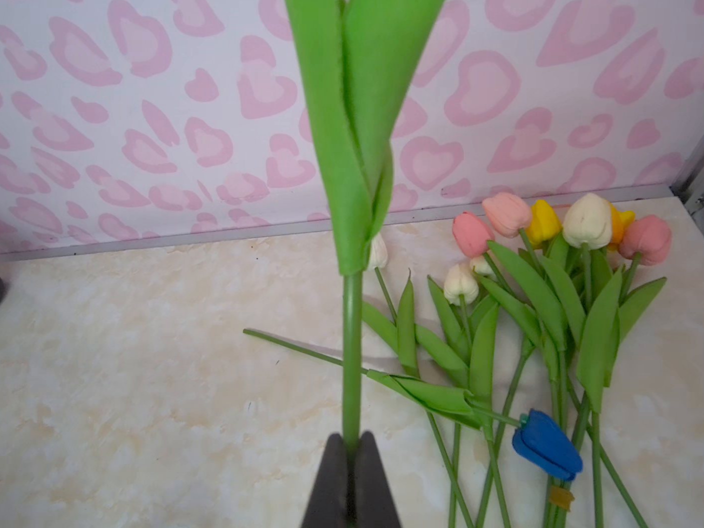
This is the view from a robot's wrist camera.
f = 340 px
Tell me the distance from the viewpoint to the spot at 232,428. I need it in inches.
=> 13.1in, roughly.
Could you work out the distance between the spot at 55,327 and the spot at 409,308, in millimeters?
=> Straight line: 485mm.
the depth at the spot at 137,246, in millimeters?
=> The camera is 526mm from the spot at 137,246.
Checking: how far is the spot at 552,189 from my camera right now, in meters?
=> 0.424m.
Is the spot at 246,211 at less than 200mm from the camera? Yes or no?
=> No.
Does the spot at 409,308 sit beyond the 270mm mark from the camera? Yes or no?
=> Yes.
